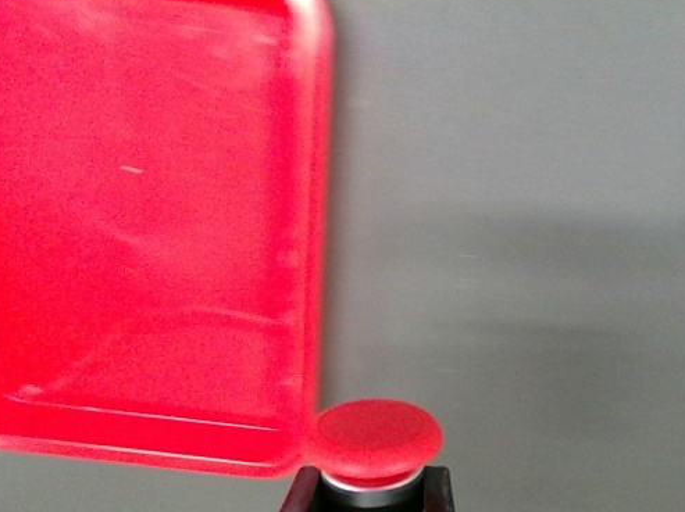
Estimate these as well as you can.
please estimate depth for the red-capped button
Close to 5.7 inches.
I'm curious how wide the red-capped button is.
Approximately 1.5 inches.
